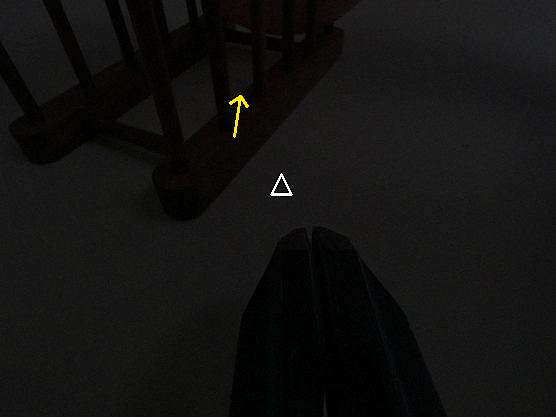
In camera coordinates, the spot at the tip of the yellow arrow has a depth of 21 cm.
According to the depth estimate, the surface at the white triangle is 18 cm from the camera.
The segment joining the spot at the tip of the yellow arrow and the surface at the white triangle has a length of 7 cm.
